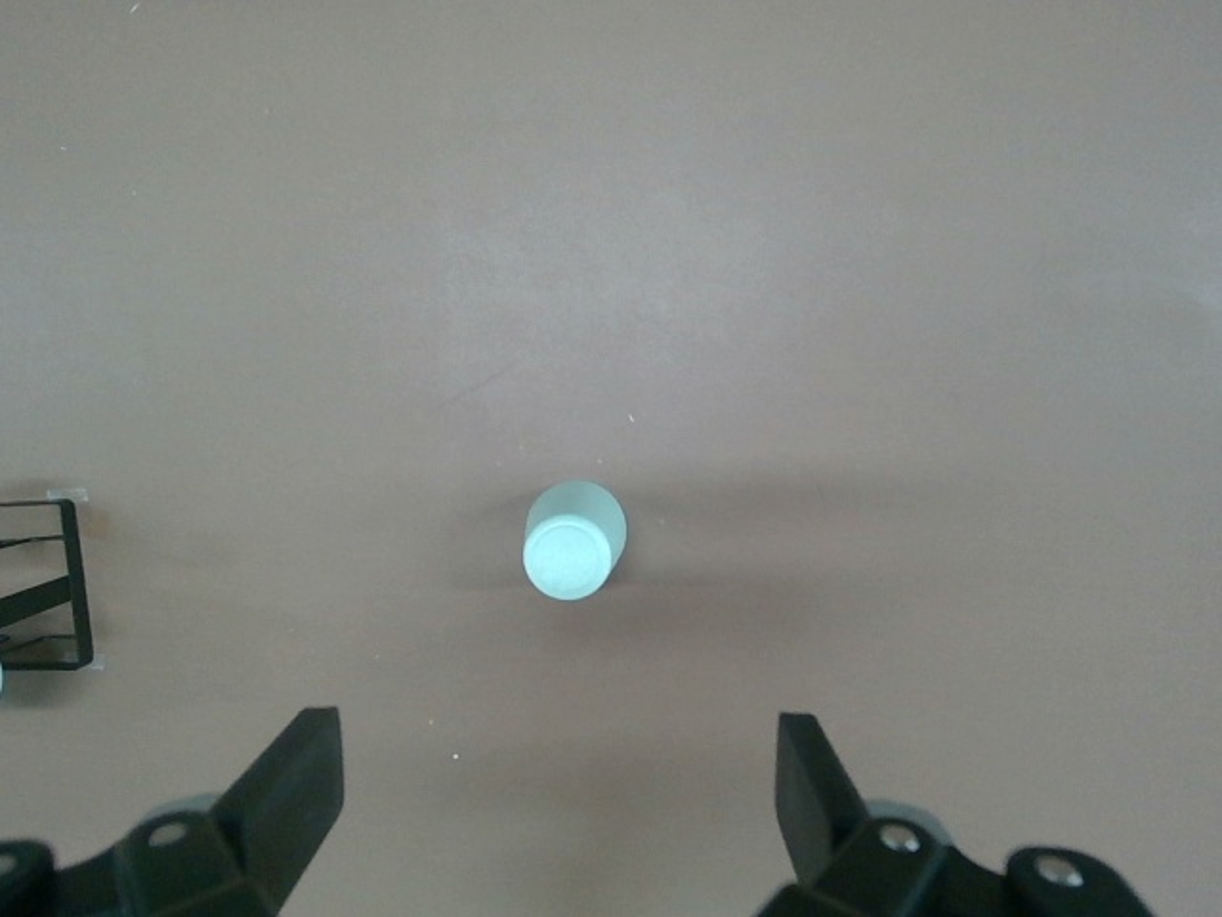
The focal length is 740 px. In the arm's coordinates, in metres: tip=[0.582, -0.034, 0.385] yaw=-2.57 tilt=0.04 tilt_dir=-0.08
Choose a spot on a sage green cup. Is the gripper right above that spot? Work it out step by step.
Sage green cup: pixel (573, 541)
Where the gripper would land: (611, 493)
Error right in the picture ≈ -0.022 m
Error up in the picture ≈ -0.019 m
Picture right, in the arm's axes = (cos(yaw), sin(yaw)) = (cos(-2.57), sin(-2.57)) = (-0.841, -0.541)
Picture up, in the arm's axes = (-sin(yaw), cos(yaw)) = (0.541, -0.841)
Move = error right * picture right + error up * picture up = -0.022 * (-0.841, -0.541) + (-0.019) * (0.541, -0.841) = (0.008, 0.028) m
New position = tip + move = (0.582, -0.034) + (0.008, 0.028) = (0.590, -0.006) m
Distance to move = sqrt(0.008^2 + 0.028^2) = 0.029 m
Lined up (within 0.02 m)? 0.029 >= 0.02, so no
